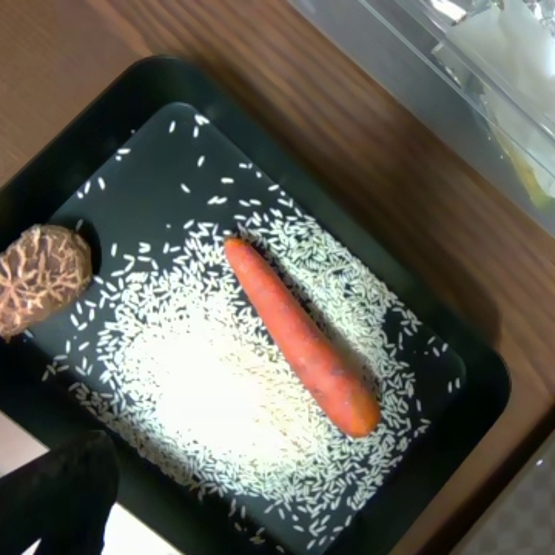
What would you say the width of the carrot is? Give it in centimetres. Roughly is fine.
2

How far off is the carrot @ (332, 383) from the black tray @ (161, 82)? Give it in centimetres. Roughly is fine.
19

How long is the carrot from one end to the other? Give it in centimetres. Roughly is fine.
13

